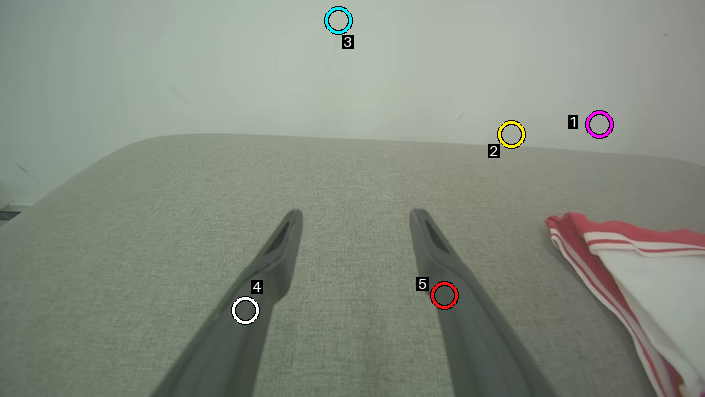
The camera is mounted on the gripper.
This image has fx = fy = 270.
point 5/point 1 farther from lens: Point 1.
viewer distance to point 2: 0.591 m.
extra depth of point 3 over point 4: 0.396 m.
